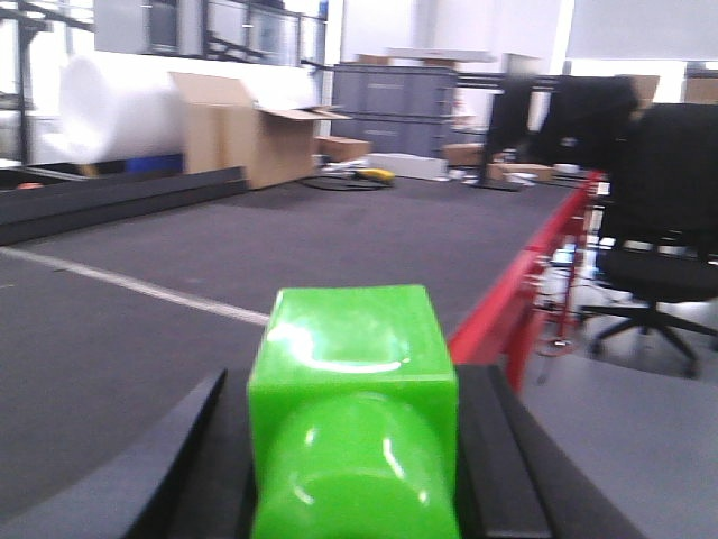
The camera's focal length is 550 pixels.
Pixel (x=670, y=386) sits 2.26 m from the camera.
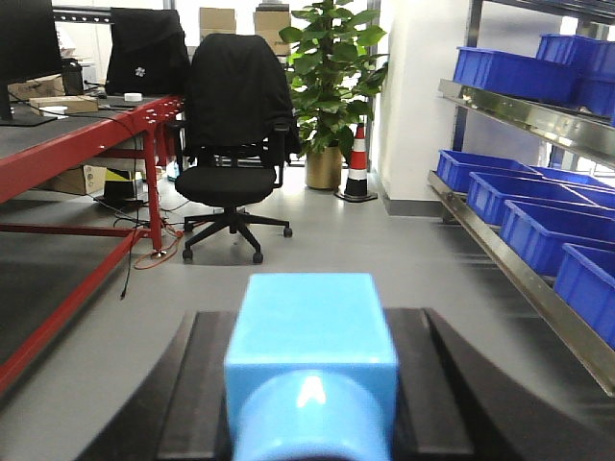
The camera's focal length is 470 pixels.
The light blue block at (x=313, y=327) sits 0.09 m from the camera.
